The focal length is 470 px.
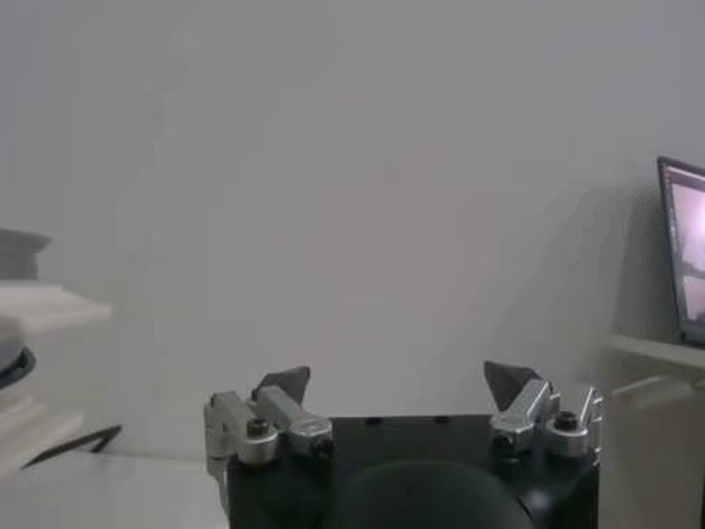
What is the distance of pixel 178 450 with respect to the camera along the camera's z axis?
54.8 cm

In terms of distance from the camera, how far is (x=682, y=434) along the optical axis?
0.598 metres

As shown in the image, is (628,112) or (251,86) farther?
(628,112)

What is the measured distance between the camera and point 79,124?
0.533 meters

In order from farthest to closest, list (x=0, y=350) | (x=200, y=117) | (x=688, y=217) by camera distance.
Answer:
(x=688, y=217), (x=200, y=117), (x=0, y=350)

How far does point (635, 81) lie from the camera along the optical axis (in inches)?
26.56

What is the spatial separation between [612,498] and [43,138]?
2.778 ft

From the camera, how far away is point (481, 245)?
627 millimetres

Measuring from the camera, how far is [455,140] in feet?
2.030

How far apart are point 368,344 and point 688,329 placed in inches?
15.98

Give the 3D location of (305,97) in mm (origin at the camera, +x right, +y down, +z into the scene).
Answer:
(-56, -201, 578)

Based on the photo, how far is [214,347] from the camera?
1.845ft

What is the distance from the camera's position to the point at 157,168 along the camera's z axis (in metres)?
0.550

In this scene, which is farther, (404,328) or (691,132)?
(691,132)

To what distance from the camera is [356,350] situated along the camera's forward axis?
1.944ft

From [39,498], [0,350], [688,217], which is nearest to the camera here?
[0,350]

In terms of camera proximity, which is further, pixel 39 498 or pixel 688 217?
pixel 688 217

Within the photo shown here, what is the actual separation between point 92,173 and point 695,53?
860mm

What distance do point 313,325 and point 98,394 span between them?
24.8 centimetres

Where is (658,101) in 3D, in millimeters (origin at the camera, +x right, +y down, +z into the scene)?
(463, -247, 683)

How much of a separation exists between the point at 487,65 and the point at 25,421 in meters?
0.620

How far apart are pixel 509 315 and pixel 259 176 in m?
0.373

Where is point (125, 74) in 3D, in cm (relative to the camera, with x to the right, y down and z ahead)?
(-24.8, -20.9, 53.9)
